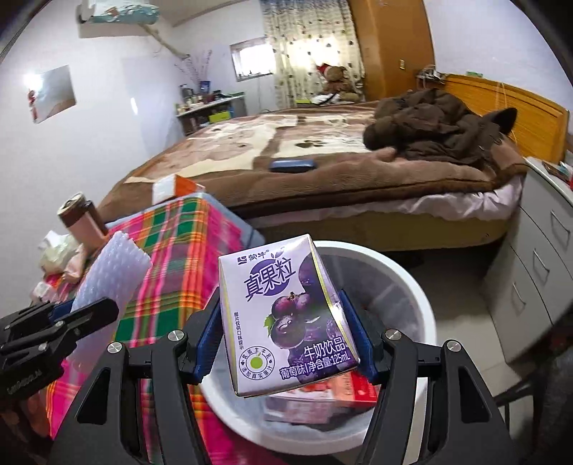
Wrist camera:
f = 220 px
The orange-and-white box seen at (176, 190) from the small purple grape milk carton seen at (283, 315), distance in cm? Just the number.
49.2

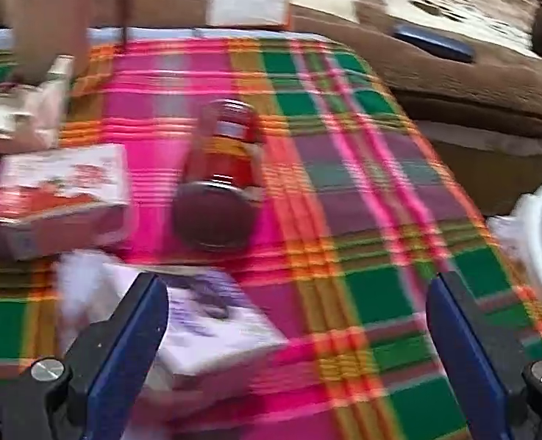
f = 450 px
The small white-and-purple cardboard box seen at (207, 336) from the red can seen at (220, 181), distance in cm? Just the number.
9.1

